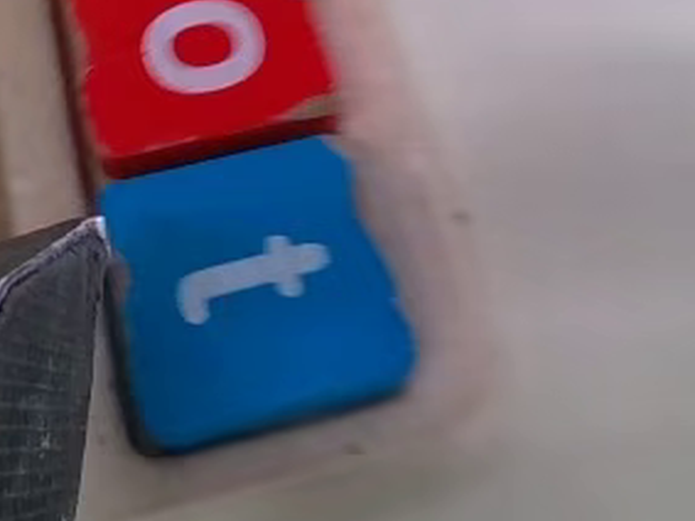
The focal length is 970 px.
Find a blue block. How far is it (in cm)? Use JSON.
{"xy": [261, 315], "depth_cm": 10.9}
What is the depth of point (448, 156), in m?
0.124
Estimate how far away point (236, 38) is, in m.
0.122
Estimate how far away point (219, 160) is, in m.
0.117
